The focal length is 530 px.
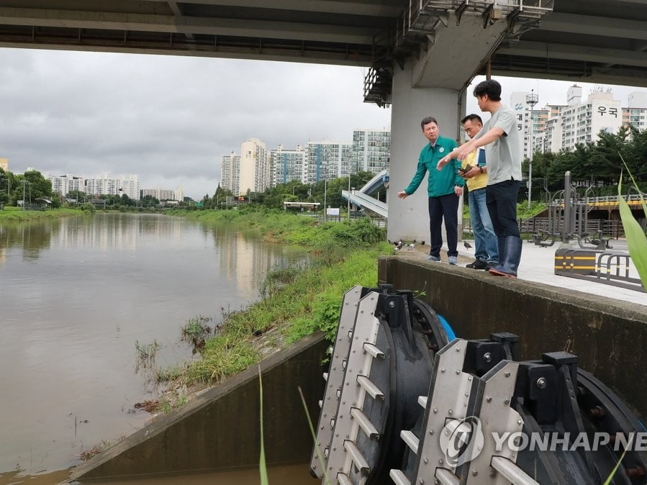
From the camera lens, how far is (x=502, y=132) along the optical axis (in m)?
3.68

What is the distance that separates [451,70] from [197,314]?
8.69 m

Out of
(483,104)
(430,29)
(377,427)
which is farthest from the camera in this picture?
(430,29)

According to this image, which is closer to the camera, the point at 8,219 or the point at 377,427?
the point at 377,427

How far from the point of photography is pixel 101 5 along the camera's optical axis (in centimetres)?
1350

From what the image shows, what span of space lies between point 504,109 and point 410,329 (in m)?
1.78

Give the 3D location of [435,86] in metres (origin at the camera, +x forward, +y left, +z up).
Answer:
(14.48, -3.07, 4.25)

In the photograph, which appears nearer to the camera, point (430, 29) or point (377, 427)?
point (377, 427)

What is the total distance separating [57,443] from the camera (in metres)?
5.13

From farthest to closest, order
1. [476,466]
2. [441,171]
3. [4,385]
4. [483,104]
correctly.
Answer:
[4,385]
[441,171]
[483,104]
[476,466]

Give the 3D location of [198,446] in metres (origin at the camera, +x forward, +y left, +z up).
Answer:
(4.62, 1.07, -1.75)

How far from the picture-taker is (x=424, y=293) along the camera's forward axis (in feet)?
13.9

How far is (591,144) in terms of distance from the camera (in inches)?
1826

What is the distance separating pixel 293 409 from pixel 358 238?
14.5 meters

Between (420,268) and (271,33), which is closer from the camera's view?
(420,268)

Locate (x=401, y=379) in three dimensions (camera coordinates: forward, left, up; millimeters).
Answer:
(3112, -456, -803)

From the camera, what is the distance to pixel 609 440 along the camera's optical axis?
199 centimetres

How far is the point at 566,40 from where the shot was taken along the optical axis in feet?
49.0

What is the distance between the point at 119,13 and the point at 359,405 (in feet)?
44.1

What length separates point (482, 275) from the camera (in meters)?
3.48

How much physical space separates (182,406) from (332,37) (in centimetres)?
1193

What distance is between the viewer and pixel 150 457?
14.9ft

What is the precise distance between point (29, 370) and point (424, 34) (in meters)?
10.4
